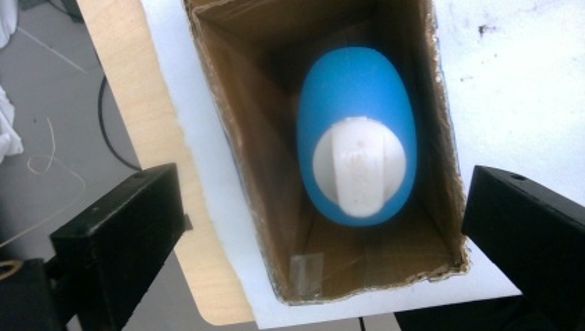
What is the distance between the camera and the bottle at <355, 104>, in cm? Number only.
12.2
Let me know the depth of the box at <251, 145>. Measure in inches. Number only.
6.4
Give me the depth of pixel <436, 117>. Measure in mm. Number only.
128
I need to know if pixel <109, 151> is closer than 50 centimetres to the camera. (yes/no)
No.
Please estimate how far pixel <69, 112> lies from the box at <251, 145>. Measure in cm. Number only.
132.0
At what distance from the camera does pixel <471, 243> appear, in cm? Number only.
29.5
